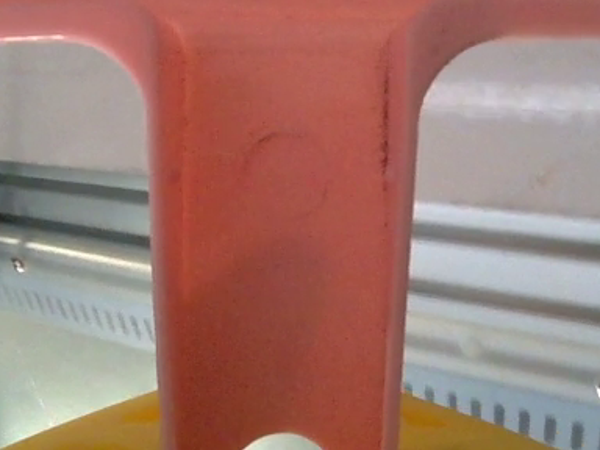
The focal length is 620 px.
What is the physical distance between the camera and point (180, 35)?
0.197ft

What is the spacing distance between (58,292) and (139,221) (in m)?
0.12

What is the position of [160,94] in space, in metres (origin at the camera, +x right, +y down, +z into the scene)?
(-0.013, -0.012, 0.058)

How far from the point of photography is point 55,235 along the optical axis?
0.37 meters

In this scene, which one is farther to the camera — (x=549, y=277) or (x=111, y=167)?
(x=111, y=167)

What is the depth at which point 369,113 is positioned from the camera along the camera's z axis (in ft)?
0.20

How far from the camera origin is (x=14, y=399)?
20.84 inches

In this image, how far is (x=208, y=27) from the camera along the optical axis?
6.0 cm

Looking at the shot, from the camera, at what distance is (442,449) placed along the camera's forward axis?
0.246 ft

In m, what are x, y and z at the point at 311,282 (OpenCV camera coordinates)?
(0.001, 0.006, 0.066)

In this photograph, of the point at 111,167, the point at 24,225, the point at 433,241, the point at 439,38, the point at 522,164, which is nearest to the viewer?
the point at 439,38

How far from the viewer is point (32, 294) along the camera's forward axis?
1.387ft

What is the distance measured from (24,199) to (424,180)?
252 millimetres

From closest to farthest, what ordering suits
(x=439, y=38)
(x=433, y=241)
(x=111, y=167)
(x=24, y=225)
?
(x=439, y=38) → (x=433, y=241) → (x=111, y=167) → (x=24, y=225)

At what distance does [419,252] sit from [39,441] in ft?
0.67

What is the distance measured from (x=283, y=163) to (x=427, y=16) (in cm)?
2.0

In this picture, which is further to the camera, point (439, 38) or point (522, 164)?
point (522, 164)

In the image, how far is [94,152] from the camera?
1.053 feet

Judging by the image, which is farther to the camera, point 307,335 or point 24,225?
point 24,225

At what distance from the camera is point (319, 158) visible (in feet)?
0.21

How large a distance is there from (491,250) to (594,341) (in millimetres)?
54

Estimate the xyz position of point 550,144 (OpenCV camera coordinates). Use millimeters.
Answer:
(87, -28, 216)

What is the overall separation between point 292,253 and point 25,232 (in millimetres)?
366
